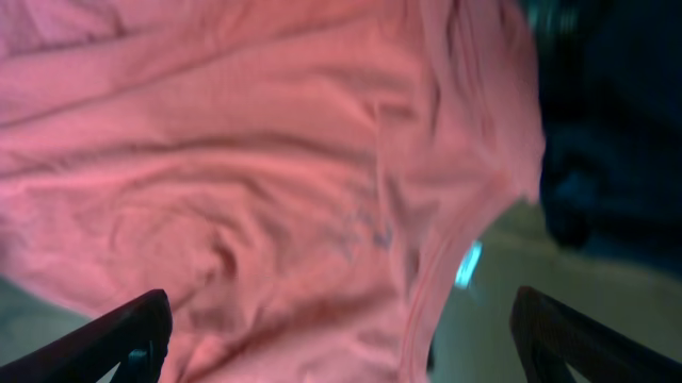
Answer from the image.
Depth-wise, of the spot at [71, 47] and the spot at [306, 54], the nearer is the spot at [306, 54].
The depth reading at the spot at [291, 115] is 29 cm.
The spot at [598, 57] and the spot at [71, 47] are 43 cm apart.
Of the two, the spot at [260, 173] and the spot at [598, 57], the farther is the spot at [260, 173].
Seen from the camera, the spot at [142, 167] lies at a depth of 33 cm.
